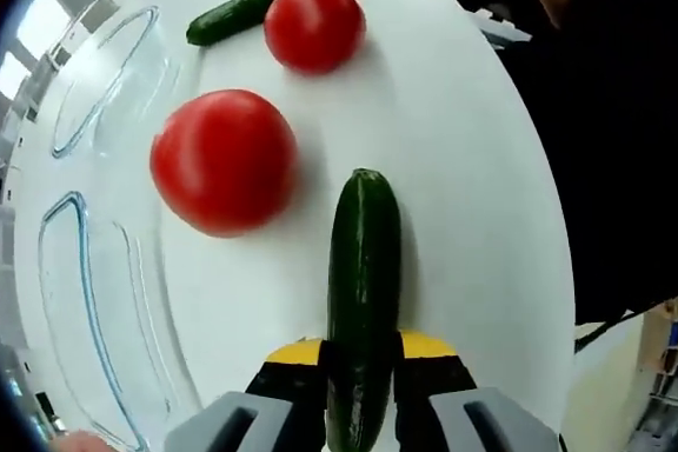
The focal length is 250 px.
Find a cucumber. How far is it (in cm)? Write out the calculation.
Position in the image: (366, 236)
Opposite edges: (328, 314), (397, 316)
Size in pixels = √((397 − 328)² + (316 − 314)²) = 69 px
Actual size ≈ 2.9 cm
Distance = focal length × actual size / size in pixels = 250 × 2.9 / 69 = 10.5 cm
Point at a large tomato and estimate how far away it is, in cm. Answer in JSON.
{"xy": [225, 150], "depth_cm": 8.3}
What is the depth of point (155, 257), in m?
0.130
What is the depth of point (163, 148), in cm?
7.7
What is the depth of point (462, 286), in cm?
13.2
